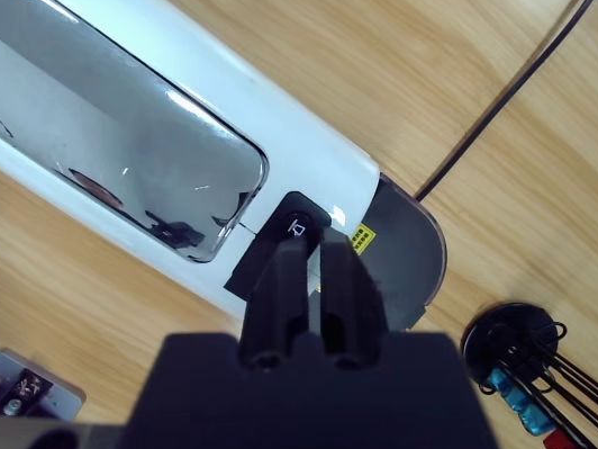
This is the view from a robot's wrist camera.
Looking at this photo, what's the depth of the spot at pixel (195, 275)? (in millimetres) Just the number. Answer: 132
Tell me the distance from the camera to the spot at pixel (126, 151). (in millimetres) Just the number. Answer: 120
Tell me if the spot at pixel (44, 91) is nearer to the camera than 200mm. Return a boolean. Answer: True
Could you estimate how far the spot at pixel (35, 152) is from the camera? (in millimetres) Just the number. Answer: 122
